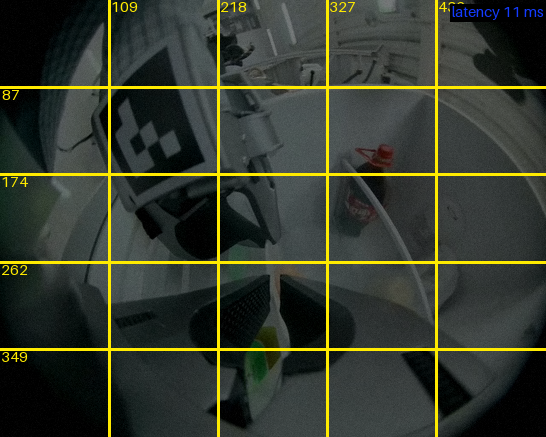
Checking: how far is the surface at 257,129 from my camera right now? 9.7 centimeters
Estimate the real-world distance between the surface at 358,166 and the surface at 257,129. 28.0 centimeters
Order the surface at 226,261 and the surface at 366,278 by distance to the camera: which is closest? the surface at 366,278
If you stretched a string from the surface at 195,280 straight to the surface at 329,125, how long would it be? 56.7 centimeters
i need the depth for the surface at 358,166 26.7 centimeters
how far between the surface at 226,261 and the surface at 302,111 51.1 centimeters
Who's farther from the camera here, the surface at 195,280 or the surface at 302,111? the surface at 195,280
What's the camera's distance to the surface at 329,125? 18.7 centimeters
